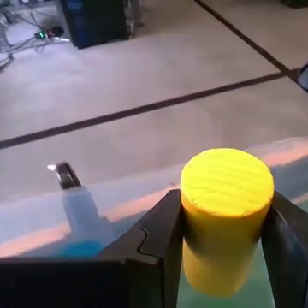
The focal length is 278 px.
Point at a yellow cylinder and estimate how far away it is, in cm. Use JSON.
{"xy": [226, 214], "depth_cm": 8.4}
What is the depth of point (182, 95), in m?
1.840
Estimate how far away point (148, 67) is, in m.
2.108
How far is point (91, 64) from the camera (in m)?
2.166
